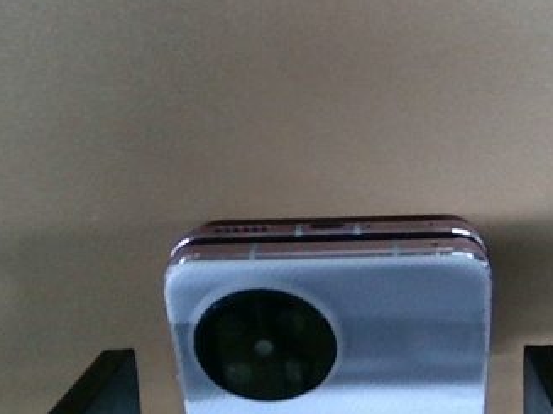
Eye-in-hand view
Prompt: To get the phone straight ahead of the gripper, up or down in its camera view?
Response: It has to go up to point at the phone.

